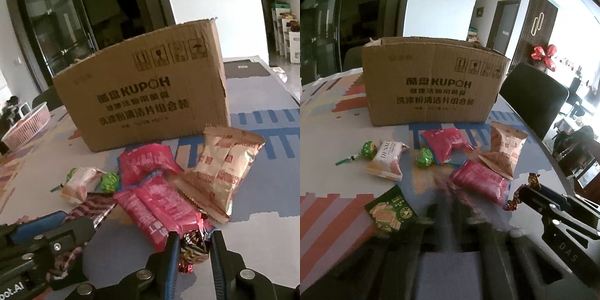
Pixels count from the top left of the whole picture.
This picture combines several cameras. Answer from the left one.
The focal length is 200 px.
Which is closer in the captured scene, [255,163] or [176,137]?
[255,163]

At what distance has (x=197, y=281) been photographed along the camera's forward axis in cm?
12.1

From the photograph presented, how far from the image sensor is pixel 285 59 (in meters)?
2.76

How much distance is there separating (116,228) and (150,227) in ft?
0.20

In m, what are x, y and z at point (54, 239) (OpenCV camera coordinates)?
(-0.063, 0.052, 0.105)

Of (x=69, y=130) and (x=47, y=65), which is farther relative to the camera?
(x=47, y=65)

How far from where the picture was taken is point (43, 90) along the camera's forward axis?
1.91 m

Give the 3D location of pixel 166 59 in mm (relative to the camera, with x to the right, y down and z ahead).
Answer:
(14, -102, 208)

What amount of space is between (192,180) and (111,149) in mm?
184

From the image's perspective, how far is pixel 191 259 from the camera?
110mm

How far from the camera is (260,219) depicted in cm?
14.0

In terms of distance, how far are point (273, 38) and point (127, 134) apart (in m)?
4.37

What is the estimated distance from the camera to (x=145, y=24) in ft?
4.87

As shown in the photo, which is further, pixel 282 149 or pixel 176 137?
pixel 176 137

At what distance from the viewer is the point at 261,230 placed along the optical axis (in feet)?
0.43

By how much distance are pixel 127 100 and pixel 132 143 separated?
7.3 centimetres

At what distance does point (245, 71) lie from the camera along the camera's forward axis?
1.460 feet
